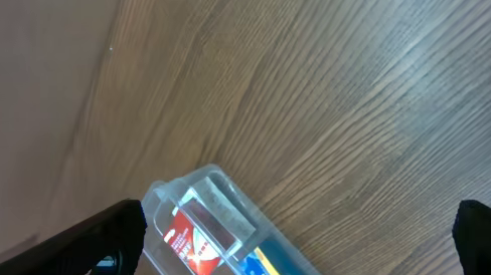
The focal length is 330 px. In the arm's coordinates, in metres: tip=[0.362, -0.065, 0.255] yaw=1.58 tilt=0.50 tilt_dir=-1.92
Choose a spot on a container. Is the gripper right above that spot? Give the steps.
Container: pixel (209, 232)
Spot straight below the gripper: (419, 74)
Offset right in the picture ≈ -0.231 m
Offset up in the picture ≈ -0.223 m
Picture right, in the arm's axes = (cos(yaw), sin(yaw)) = (cos(1.58), sin(1.58)) = (-0.009, 1.000)
Picture up, in the arm's axes = (-sin(yaw), cos(yaw)) = (-1.000, -0.009)
Move = offset right × picture right + offset up × picture up = -0.231 × (-0.009, 1.000) + (-0.223) × (-1.000, -0.009) = (0.225, -0.229) m
Target = tip + move = (0.362, -0.065) + (0.225, -0.229) = (0.587, -0.294) m
Distance to move = √(0.225² + (-0.229)²) = 0.321 m
Lined up (within 0.02 m)? 0.321 ≥ 0.02, so no
